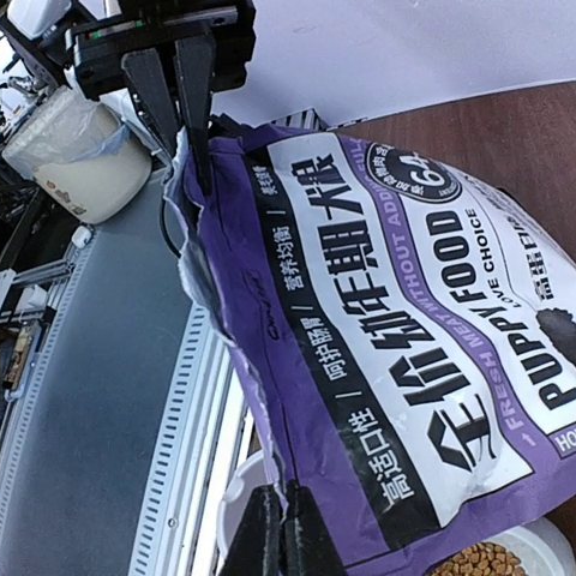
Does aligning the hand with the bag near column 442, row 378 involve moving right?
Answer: Yes.
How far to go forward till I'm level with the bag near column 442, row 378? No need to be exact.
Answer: Roughly 2 inches.
